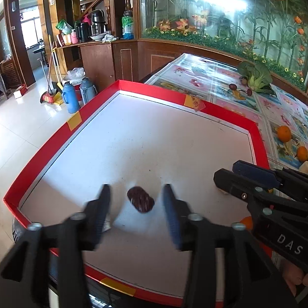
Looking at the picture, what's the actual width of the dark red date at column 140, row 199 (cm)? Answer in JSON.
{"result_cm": 1.9}
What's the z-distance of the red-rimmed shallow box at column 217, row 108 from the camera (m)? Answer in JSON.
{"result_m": 0.218}
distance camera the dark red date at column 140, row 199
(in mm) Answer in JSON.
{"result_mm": 137}
